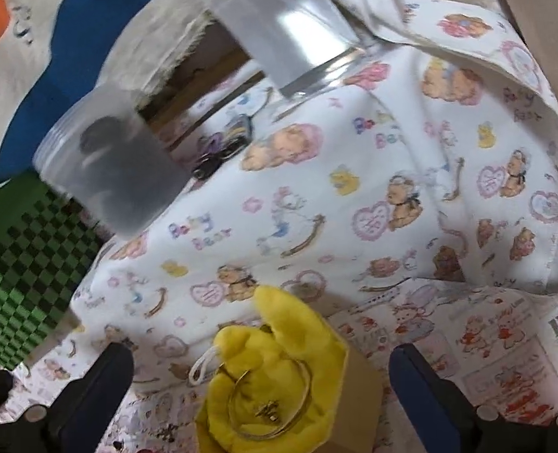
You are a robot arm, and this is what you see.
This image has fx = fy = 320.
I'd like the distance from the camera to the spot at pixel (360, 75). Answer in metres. 0.164 m
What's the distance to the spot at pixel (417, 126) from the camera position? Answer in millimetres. 160 mm
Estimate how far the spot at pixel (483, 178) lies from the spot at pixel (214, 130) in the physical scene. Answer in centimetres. 22.4 cm
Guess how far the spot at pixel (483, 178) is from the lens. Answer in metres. 0.189 m
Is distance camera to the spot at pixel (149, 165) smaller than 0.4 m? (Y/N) Y
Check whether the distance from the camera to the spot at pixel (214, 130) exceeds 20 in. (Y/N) N
